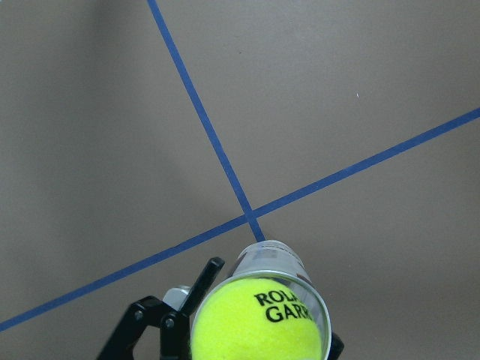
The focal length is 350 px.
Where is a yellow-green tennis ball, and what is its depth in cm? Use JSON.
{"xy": [252, 319], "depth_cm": 15.4}
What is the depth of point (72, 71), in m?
0.447
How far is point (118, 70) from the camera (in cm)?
44.0
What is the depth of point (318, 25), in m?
0.416
